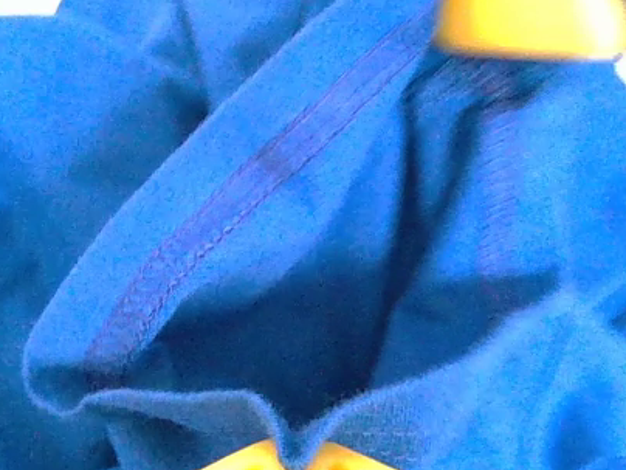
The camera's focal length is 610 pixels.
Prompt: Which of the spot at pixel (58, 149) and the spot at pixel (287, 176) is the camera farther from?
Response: the spot at pixel (58, 149)

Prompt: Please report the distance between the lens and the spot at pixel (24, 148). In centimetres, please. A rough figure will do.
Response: 17 centimetres

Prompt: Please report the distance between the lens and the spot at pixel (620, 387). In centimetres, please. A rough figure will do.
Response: 16 centimetres

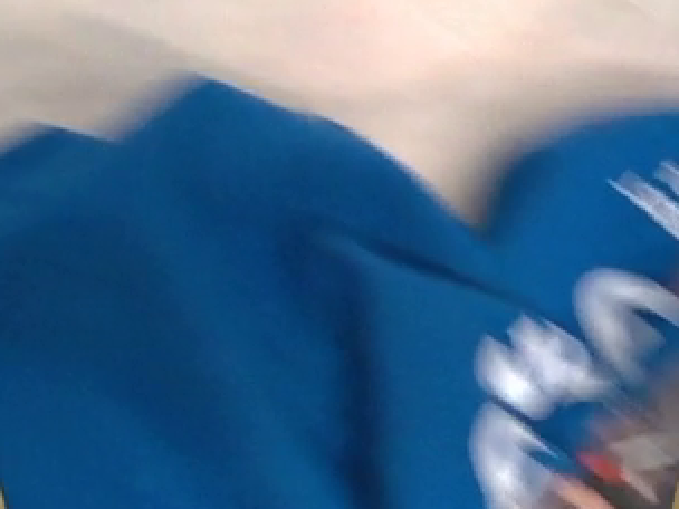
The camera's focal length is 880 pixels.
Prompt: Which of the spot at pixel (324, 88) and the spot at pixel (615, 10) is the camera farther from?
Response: the spot at pixel (615, 10)

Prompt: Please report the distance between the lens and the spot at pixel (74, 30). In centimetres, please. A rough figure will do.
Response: 23 centimetres

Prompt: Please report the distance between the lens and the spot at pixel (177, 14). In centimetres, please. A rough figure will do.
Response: 25 centimetres

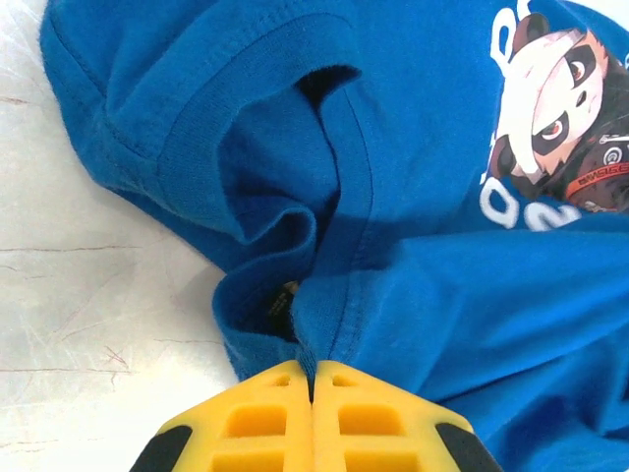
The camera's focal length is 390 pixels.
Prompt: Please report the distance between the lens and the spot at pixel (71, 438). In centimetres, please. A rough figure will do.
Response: 12 centimetres

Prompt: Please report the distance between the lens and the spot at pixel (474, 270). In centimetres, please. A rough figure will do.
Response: 15 centimetres

